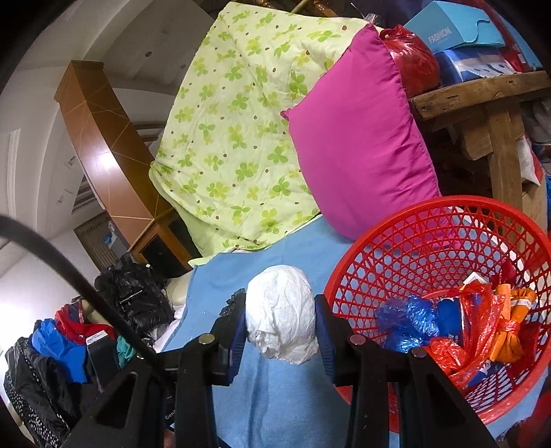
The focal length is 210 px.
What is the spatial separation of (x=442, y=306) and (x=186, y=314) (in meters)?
0.889

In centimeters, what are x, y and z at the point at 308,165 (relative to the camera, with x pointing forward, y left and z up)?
(44.8, -6.5, 17.3)

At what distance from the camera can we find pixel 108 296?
0.826 metres

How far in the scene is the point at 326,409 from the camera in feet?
0.674

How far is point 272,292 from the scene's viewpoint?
103 mm

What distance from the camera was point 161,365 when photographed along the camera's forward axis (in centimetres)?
6.2

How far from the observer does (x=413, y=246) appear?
0.233 metres

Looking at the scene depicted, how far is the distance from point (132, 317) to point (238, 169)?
0.928m

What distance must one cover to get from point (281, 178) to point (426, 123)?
0.815 meters

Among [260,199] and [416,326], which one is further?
[260,199]

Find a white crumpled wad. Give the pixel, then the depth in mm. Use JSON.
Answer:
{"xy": [281, 321], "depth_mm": 94}

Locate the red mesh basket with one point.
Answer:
(430,248)

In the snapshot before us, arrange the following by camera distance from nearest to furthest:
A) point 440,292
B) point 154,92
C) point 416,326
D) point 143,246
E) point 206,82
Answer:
point 416,326 < point 440,292 < point 206,82 < point 143,246 < point 154,92

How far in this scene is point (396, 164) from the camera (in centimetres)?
24.5

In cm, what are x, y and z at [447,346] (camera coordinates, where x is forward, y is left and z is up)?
(11.6, -13.8, -8.5)

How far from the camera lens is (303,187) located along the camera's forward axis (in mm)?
953

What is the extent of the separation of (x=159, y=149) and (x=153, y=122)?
2.751 meters

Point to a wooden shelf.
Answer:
(482, 96)

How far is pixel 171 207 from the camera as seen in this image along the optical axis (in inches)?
49.56

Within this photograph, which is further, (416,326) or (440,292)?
(440,292)
